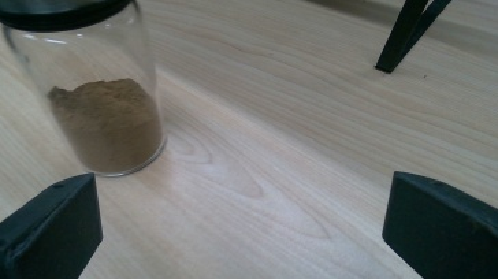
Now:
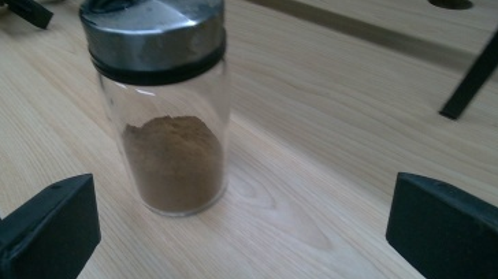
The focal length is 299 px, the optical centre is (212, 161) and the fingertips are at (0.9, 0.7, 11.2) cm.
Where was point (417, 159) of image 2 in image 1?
[352, 111]
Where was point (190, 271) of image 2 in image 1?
[125, 226]
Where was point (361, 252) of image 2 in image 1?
[291, 197]
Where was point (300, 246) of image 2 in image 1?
[233, 196]
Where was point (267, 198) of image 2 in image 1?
[204, 154]
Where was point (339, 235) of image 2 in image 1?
[272, 184]
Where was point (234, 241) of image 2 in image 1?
[170, 195]
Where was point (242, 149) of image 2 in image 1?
[183, 110]
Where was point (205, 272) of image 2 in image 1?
[140, 226]
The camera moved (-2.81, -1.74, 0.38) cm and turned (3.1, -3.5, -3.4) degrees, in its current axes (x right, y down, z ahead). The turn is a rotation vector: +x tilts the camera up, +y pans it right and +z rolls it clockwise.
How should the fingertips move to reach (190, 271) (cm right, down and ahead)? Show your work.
In image 1: (125, 226)
Lens distortion: small
Without the rotation = (125, 226) rotated by (-3.1, 3.5, 3.4) degrees = (139, 237)
Shift in x = 139 − 190 = -51 px
Pixels from centre = 139 − 212 = -73 px
Depth = (focal length × move right − pixels from centre × move ahead) / shift = (299 × (-2.81) − (-73) × 0.38) / (-51) = (-840.19 − (-27.74)) / (-51) = -812.45 / (-51) = 15.9 cm
Right of the camera = (x − centre x) × depth / focal length = (190 − 212) × 15.9 / 299 = -1.2 cm
Down from the camera = (y − centre y) × depth / focal length = (271 − 161) × 15.9 / 299 = 5.8 cm
Offset = (right, down, depth) − fingertips = (-1.2, 5.8, 15.9) − (0.9, 0.7, 11.2) = (-2.1, 5.1, 4.7) cm
Is that point where the fingertips would close? no
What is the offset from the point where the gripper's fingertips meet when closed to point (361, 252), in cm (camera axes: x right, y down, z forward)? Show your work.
In image 1: (291, 197)
Lens distortion: small
Without the rotation = (291, 197) rotated by (-3.1, 3.5, 3.4) degrees = (309, 220)
Shift in x = 309 − 361 = -52 px
Pixels from centre = 309 − 212 = 97 px
Depth = (focal length × move right − pixels from centre × move ahead) / shift = (299 × (-2.81) − 97 × 0.38) / (-52) = (-840.19 − 36.86) / (-52) = -877.05 / (-52) = 16.9 cm
Right of the camera = (x − centre x) × depth / focal length = (361 − 212) × 16.9 / 299 = 8.4 cm
Down from the camera = (y − centre y) × depth / focal length = (252 − 161) × 16.9 / 299 = 5.1 cm
Offset = (right, down, depth) − fingertips = (8.4, 5.1, 16.9) − (0.9, 0.7, 11.2) = (7.5, 4.4, 5.7) cm
Is that point where the fingertips would close? no
